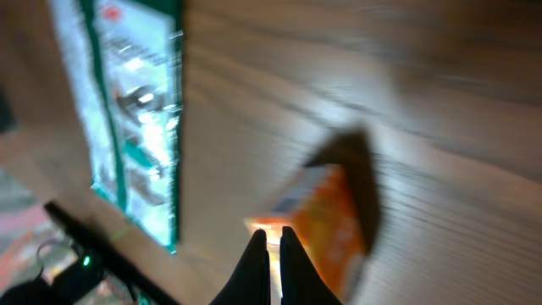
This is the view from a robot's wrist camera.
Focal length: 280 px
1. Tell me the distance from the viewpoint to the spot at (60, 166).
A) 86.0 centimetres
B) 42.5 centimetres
B)
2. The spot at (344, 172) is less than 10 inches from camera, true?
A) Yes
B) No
A)
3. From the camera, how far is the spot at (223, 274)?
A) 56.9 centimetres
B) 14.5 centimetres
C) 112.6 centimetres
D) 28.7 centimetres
D)
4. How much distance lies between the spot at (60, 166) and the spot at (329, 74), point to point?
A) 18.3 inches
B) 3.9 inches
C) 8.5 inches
A)
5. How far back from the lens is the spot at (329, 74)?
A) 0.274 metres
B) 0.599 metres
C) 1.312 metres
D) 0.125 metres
D)
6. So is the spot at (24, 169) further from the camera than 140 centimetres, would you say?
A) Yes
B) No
B)
